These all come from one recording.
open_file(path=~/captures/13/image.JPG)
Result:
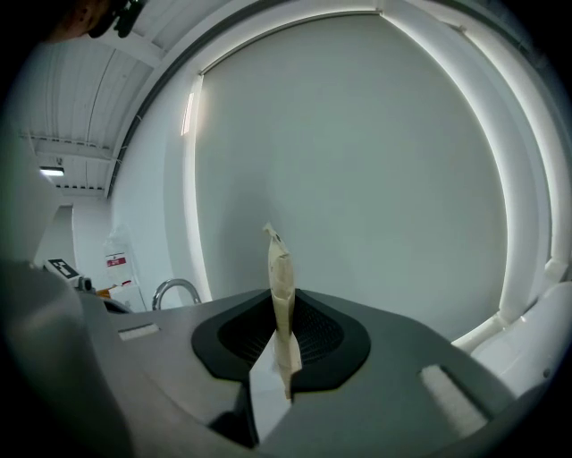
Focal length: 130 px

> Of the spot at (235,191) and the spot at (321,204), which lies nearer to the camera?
The spot at (321,204) is nearer.
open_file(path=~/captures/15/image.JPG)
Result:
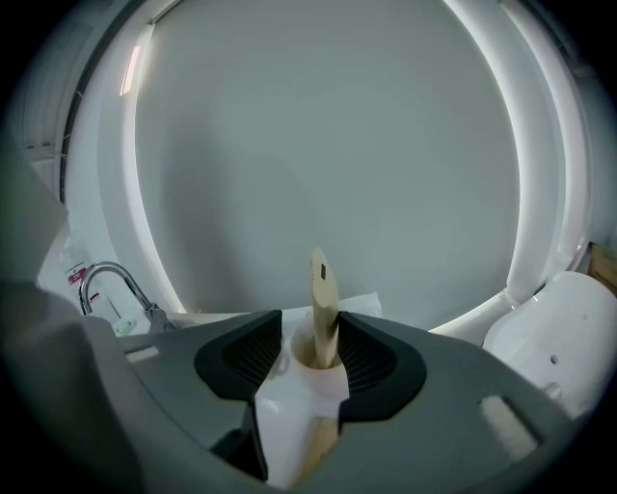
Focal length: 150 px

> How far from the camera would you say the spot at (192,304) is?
Looks like 48 cm.
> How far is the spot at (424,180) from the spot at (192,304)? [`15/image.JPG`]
Estimated: 89 cm.
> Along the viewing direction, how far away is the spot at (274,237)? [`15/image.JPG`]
Somewhere near 36 cm.
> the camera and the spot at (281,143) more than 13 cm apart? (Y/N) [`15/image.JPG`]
Y.
